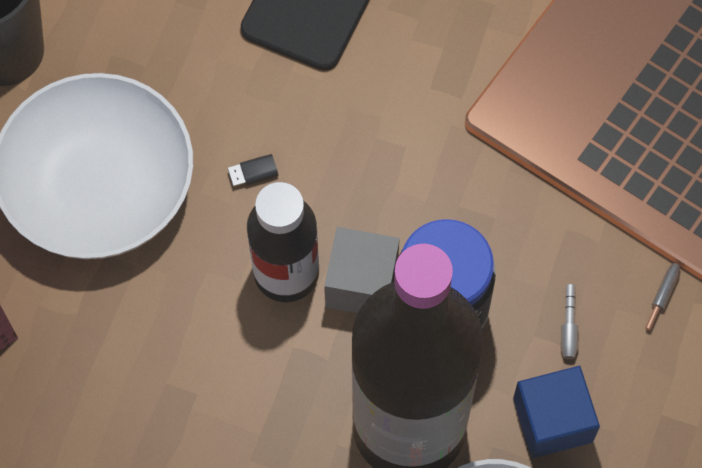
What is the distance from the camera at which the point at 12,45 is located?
1.289 m

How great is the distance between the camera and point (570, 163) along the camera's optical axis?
1.316 metres

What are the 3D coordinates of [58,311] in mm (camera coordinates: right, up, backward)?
(-200, -53, -1291)

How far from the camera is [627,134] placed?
4.344ft

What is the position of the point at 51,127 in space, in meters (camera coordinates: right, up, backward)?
(-0.211, 0.075, -1.327)

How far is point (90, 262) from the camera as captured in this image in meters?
1.303

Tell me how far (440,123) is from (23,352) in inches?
13.13

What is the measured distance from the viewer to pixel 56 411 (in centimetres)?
126.5

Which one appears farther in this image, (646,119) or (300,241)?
(646,119)

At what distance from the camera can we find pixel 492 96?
1.335 m

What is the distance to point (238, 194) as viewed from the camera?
4.335ft

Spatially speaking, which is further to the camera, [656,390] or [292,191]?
[656,390]

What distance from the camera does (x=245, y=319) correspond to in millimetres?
1288

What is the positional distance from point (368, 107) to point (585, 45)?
6.37 inches

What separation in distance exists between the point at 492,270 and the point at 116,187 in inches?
11.43

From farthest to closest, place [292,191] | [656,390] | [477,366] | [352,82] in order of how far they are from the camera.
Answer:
[352,82] > [656,390] > [292,191] > [477,366]

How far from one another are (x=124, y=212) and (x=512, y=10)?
1.046ft
